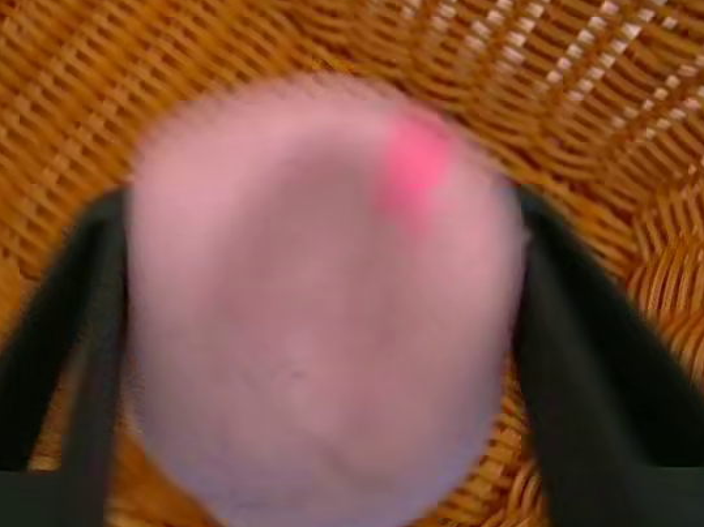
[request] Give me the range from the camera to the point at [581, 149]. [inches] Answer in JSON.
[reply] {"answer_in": 11.9}
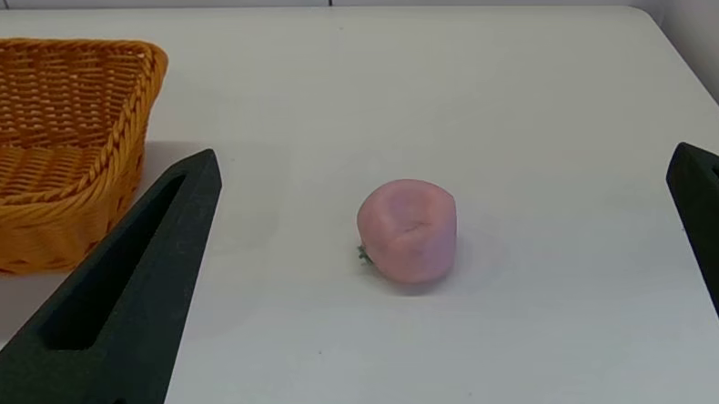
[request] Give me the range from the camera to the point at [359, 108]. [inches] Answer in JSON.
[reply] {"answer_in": 21.0}
